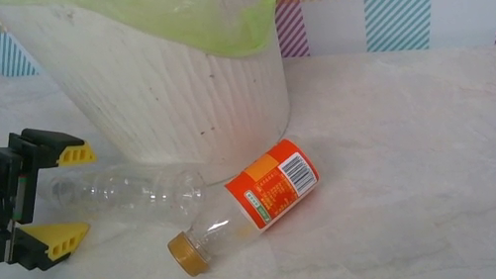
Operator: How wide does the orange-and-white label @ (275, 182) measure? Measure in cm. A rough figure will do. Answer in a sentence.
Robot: The real width of the orange-and-white label @ (275, 182) is roughly 5 centimetres.
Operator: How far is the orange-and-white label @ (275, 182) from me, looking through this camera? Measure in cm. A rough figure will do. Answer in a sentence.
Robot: From the viewpoint of this photo, the orange-and-white label @ (275, 182) is 35 centimetres away.
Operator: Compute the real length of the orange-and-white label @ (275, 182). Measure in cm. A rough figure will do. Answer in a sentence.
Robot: At full length, the orange-and-white label @ (275, 182) measures close to 8 centimetres.
